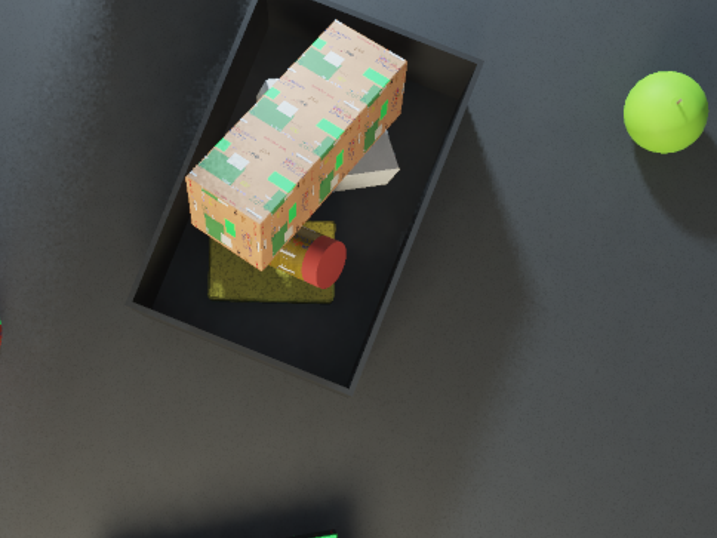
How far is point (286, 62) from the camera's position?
1115mm

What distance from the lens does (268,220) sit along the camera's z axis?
2.926ft

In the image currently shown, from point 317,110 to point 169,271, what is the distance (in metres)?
0.243

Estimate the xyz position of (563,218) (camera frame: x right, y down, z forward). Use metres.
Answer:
(0.189, -0.046, 1.114)

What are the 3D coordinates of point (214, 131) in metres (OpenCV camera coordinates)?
(-0.126, -0.121, 1.041)

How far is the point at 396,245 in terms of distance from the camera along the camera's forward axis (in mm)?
1100

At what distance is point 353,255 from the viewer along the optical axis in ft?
3.601

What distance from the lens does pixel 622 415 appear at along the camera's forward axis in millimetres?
1096

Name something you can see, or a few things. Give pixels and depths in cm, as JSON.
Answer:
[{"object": "box", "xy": [297, 144], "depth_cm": 91.8}]

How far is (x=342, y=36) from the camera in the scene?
972 mm

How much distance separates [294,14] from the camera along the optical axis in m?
1.057

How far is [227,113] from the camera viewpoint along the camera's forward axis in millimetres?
1076
